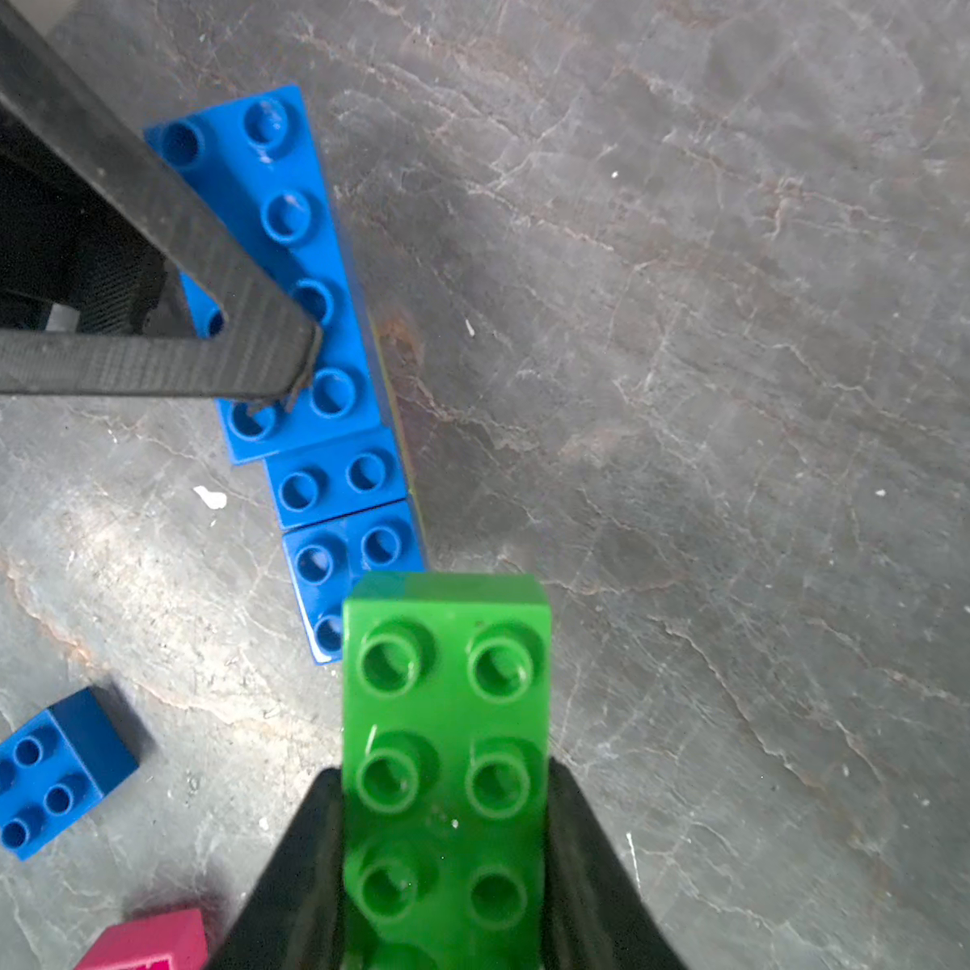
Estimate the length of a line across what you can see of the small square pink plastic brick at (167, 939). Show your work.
Physical size ≈ 3.3 cm
Edges: (97, 939), (205, 939)
Size in pixels = 205 - 97 = 108 px
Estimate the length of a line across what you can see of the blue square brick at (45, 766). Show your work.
Physical size ≈ 3.1 cm
Edges: (18, 730), (83, 815)
Size in pixels = √((83 - 18)² + (815 - 730)²) = 107 px
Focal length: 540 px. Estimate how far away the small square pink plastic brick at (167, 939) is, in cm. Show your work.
Depth = focal length × physical size / size in pixels = 540 × 3.3 / 108 = 16.5 cm
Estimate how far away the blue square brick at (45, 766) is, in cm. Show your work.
Depth = focal length × physical size / size in pixels = 540 × 3.1 / 107 = 15.6 cm
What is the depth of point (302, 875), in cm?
6.8
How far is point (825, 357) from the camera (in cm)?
18.8
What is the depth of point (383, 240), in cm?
19.0
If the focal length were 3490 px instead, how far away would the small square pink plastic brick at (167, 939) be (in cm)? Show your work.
Depth = focal length × physical size / size in pixels = 3490 × 3.3 / 108 = 106.6 cm
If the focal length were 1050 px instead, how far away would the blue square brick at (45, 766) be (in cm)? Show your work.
Depth = focal length × physical size / size in pixels = 1050 × 3.1 / 107 = 30.4 cm
